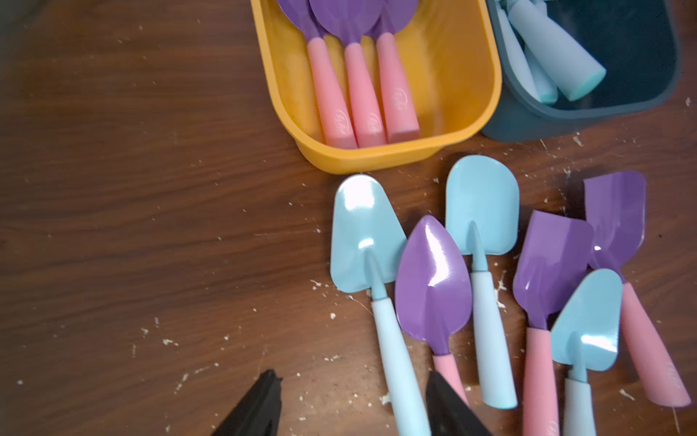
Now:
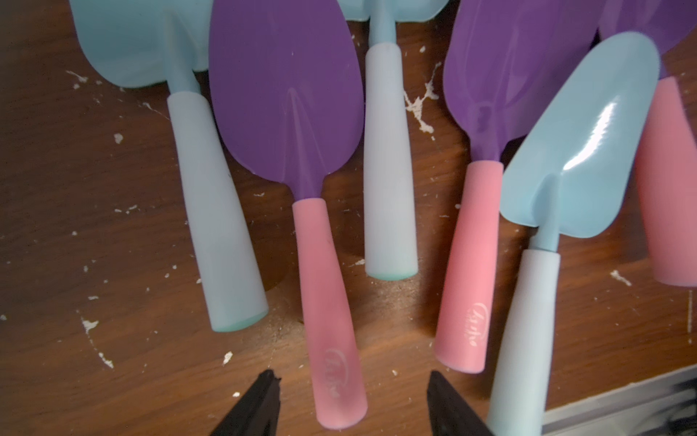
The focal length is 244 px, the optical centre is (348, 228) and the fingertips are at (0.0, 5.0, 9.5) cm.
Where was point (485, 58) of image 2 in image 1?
[533, 274]
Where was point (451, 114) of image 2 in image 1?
[516, 299]
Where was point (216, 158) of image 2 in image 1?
[398, 334]
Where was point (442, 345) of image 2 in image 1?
out of view
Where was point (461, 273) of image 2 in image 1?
[536, 401]
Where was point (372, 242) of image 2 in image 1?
[486, 384]
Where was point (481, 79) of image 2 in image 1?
[531, 283]
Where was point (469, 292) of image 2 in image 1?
[544, 413]
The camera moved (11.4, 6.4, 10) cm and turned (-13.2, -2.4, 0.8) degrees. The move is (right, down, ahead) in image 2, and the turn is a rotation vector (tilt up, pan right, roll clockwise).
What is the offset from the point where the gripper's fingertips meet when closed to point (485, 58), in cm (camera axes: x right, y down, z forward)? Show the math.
In image 1: (533, 274)
Lens distortion: small, but non-square pixels can throw off triangulation
Depth by eye ≈ 12.2 cm
Right of the camera ≈ 6.9 cm
Down from the camera ≈ -8.0 cm
Offset = (right, down, depth) - fingertips = (6.9, -8.0, 12.2) - (0.0, 5.0, 9.5) = (6.9, -13.0, 2.7) cm
Between the fingers? no
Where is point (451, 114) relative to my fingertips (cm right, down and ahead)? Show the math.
In image 1: (516, 299)
Lens distortion: small, but non-square pixels can throw off triangulation
Depth by eye ≈ 13.7 cm
Right of the camera ≈ 5.8 cm
Down from the camera ≈ -6.0 cm
Offset = (right, down, depth) - fingertips = (5.8, -6.0, 13.7) - (0.0, 5.0, 9.5) = (5.8, -11.0, 4.2) cm
Between the fingers? no
